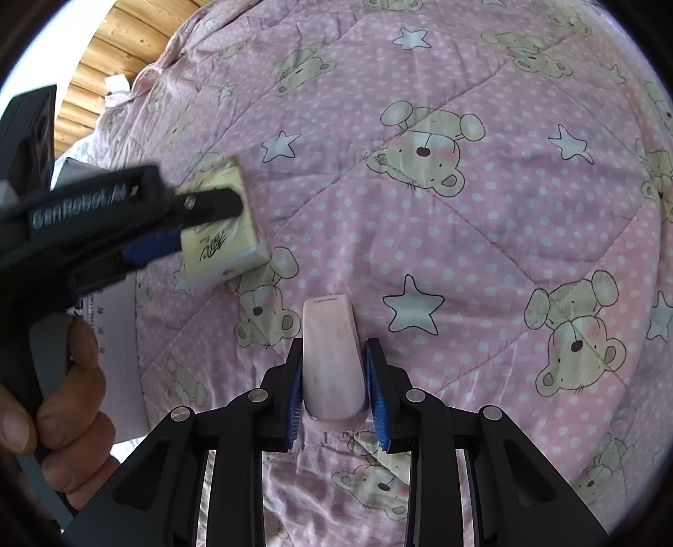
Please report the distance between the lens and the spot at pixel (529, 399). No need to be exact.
87 mm
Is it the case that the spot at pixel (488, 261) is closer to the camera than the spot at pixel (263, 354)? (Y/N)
Y
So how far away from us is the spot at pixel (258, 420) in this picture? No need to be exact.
70 mm
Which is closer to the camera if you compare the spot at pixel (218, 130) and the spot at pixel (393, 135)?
the spot at pixel (393, 135)
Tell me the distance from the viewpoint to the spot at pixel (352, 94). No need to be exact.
137 mm
